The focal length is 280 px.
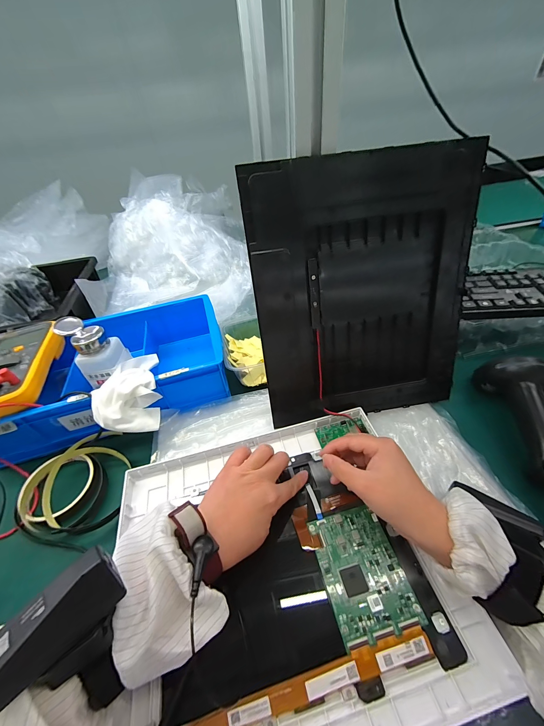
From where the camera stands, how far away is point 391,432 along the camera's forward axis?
35.7cm

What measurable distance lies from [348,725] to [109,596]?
191mm

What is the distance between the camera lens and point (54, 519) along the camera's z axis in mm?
310

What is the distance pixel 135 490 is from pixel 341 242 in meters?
0.367

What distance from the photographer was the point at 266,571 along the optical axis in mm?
310

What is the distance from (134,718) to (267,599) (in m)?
0.133

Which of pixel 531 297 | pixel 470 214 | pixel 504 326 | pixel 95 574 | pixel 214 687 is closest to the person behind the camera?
pixel 95 574

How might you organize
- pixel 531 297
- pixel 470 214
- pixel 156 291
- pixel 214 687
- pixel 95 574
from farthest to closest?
pixel 156 291 → pixel 531 297 → pixel 470 214 → pixel 214 687 → pixel 95 574

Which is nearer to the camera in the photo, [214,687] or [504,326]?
[214,687]

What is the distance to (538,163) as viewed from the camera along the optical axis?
180.7 centimetres

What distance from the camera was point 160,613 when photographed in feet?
0.620

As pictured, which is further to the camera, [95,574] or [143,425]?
[143,425]

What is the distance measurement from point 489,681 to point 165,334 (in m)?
0.569

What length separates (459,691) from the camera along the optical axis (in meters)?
0.203

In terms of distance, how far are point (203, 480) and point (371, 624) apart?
208mm

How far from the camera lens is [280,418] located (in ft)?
1.199

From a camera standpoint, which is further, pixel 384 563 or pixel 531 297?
pixel 531 297

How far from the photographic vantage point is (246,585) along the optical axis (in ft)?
0.980

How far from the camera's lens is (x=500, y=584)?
0.200 metres

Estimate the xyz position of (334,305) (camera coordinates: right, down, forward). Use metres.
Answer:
(0.069, -0.065, 0.312)

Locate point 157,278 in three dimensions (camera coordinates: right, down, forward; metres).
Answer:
(-0.286, -0.210, 0.695)

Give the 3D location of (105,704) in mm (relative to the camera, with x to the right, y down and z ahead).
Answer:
(-105, 216, 176)

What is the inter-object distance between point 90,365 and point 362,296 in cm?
35.7
